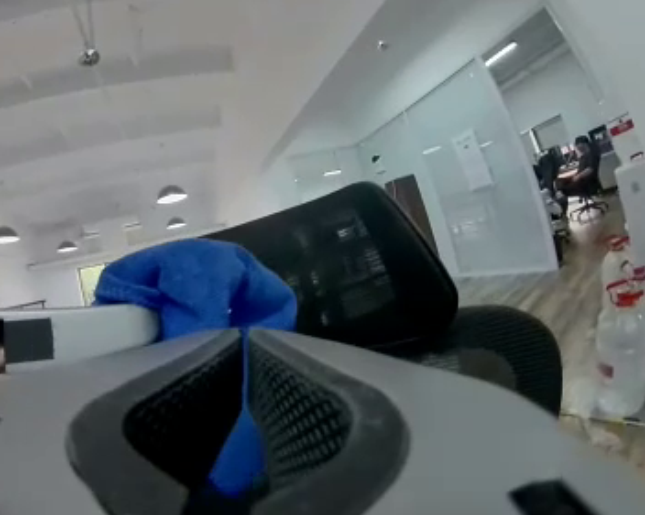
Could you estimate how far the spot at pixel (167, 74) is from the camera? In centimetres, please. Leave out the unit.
261.2
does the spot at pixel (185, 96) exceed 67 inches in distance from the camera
Yes.
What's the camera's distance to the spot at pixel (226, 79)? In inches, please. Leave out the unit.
128.3
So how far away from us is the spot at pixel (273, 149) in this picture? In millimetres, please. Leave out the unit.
2987
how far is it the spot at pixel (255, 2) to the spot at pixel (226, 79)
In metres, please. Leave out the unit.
1.399
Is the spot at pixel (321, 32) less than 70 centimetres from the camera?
No.
